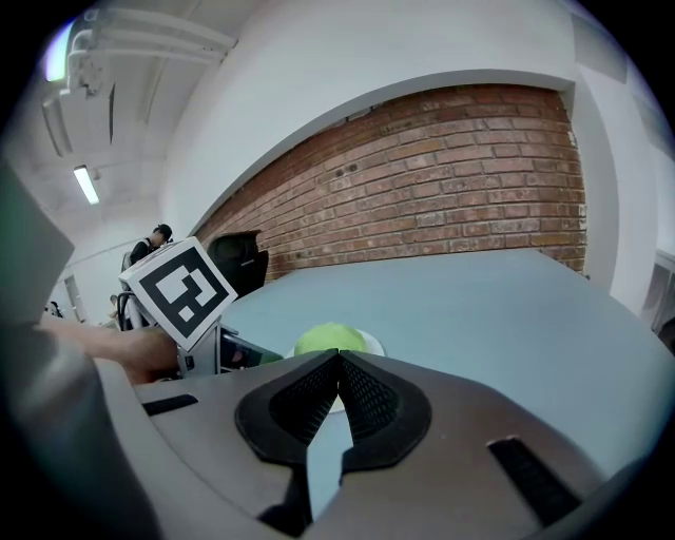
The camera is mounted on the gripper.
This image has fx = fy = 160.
Between point (308, 180) and point (368, 161), the one closer to the camera is point (368, 161).
The camera sees point (388, 264) at a depth of 63 cm.
A straight line from point (287, 143) to point (483, 240) would be 96 cm long.
Taking depth into account, point (368, 161) and point (285, 267) are 79 cm apart.
Of point (309, 302) and point (285, 267), the one nearer the lens is point (309, 302).
The distance from the camera to point (287, 143) comes out to 63 cm.
